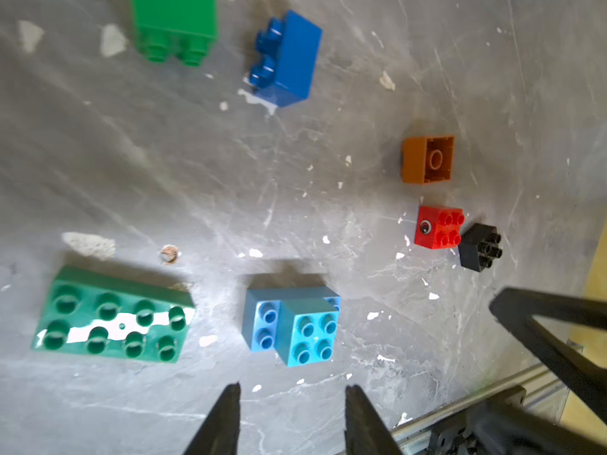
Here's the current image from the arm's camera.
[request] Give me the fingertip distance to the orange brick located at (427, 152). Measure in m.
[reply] 0.190 m
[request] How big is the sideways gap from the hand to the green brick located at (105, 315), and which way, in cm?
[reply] left: 8.4 cm
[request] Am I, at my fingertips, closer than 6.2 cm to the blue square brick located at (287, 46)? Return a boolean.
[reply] false
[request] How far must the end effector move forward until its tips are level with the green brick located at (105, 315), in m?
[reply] 0.041 m
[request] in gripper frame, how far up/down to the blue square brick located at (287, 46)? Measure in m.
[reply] up: 0.104 m
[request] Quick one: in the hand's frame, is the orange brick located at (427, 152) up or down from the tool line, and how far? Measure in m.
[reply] up: 0.047 m
